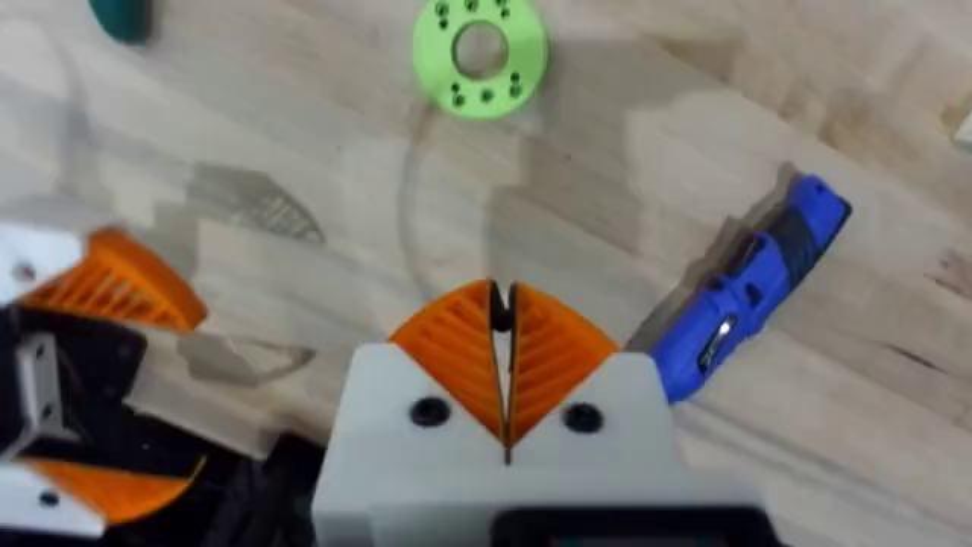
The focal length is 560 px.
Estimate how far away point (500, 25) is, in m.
0.354
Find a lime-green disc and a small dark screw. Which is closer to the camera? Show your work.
Lime-green disc: pixel (488, 98), depth: about 37.6 cm
Small dark screw: pixel (430, 411), depth: about 14.0 cm
Depths: 14.0 < 37.6
Answer: small dark screw
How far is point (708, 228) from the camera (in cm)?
41.5
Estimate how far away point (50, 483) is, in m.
0.282
